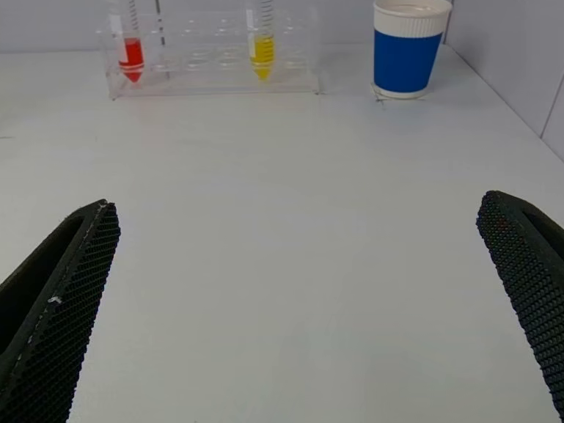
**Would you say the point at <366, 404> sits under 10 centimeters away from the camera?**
No

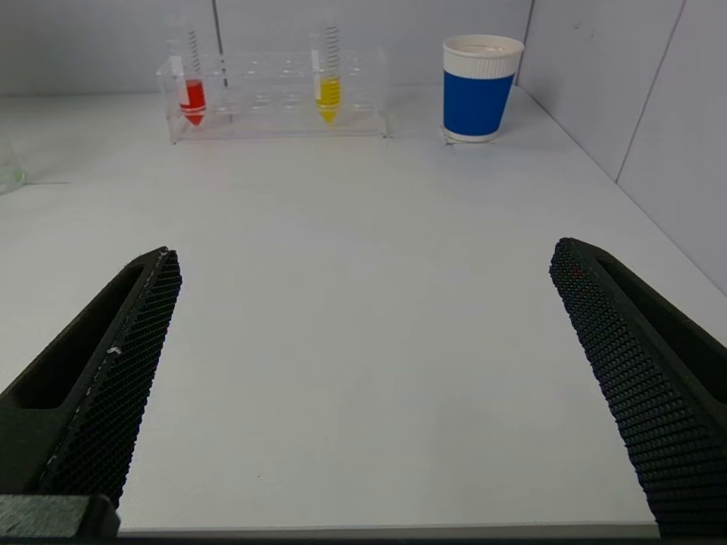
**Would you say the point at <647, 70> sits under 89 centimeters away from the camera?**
Yes

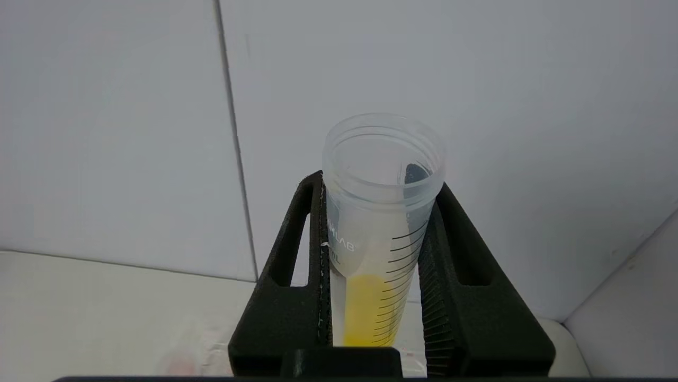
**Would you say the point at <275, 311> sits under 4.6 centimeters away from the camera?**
No

